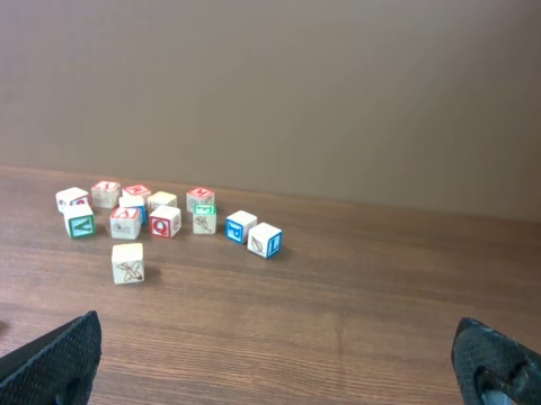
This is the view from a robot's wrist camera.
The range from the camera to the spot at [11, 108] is 60.4 cm.
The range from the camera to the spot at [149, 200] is 50.8 cm.
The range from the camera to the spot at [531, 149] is 58.5 cm.
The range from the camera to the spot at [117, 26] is 54.1 cm.
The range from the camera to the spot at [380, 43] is 53.1 cm.
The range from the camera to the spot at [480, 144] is 58.8 cm.
